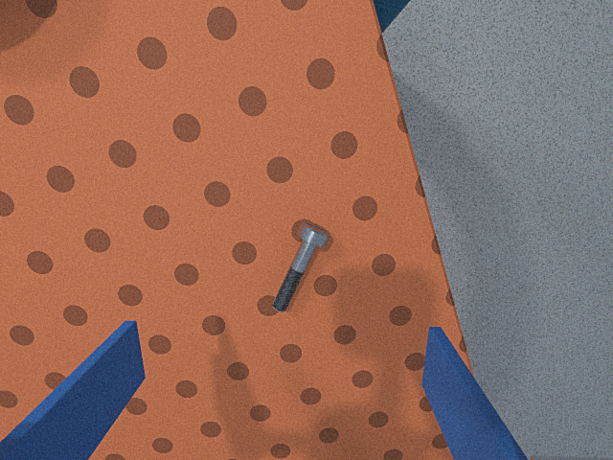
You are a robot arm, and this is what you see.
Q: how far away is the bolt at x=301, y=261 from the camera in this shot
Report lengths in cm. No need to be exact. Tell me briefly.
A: Depth: 15 cm.
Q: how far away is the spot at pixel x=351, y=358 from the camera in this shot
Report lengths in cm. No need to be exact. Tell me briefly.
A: Depth: 18 cm.
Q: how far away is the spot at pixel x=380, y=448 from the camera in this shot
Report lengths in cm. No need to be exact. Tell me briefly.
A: Depth: 20 cm.
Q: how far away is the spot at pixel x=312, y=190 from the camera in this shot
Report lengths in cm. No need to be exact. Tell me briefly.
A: Depth: 16 cm.
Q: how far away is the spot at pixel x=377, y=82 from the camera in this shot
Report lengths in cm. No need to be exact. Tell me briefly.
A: Depth: 14 cm.
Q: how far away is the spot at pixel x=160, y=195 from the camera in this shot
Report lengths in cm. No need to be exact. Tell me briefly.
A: Depth: 15 cm.
